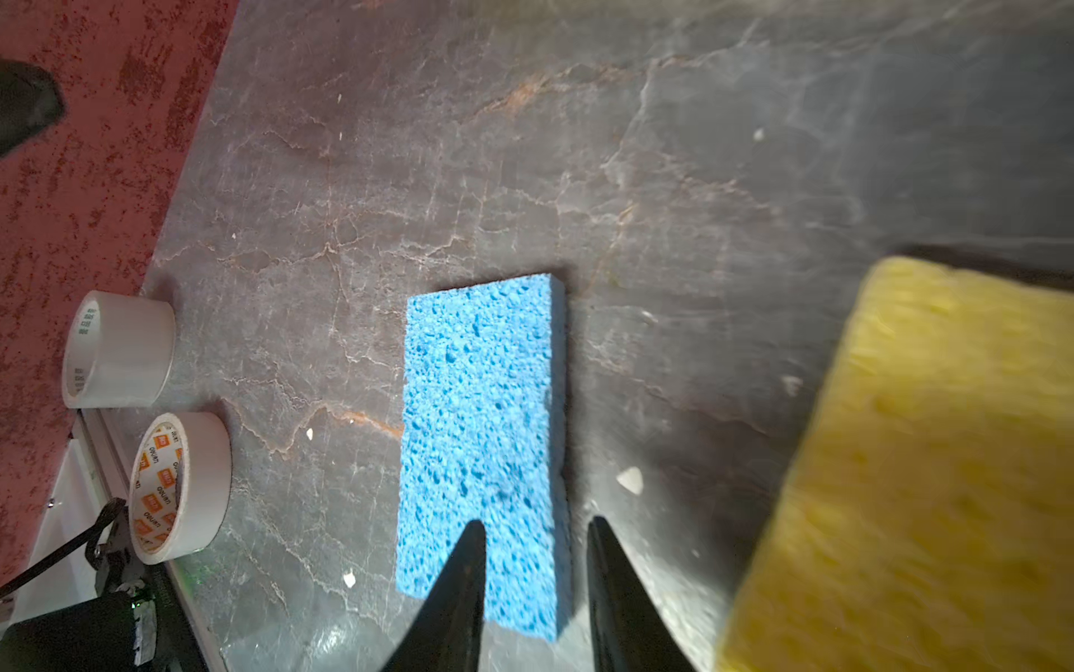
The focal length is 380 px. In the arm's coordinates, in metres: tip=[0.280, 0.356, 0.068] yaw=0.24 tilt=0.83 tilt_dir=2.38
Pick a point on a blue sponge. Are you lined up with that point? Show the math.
Blue sponge: at (486, 339)
Spot straight below the gripper: (600, 499)
Gap right in the image ≈ -0.041 m
Gap up in the image ≈ 0.057 m
Image right, in the arm's axes = (cos(yaw), sin(yaw)) = (cos(0.24), sin(0.24)) = (0.971, 0.238)
Image up, in the arm's axes = (-sin(yaw), cos(yaw)) = (-0.238, 0.971)
Move = gap right * image right + gap up * image up = -0.041 * (0.971, 0.238) + 0.057 * (-0.238, 0.971) = (-0.053, 0.046) m
Goal = tip + move = (0.280, 0.356) + (-0.053, 0.046) = (0.227, 0.402) m
Length of the move = sqrt((-0.053)^2 + 0.046^2) = 0.070 m
Lined up (within 0.02 m)? 0.070 >= 0.02, so no
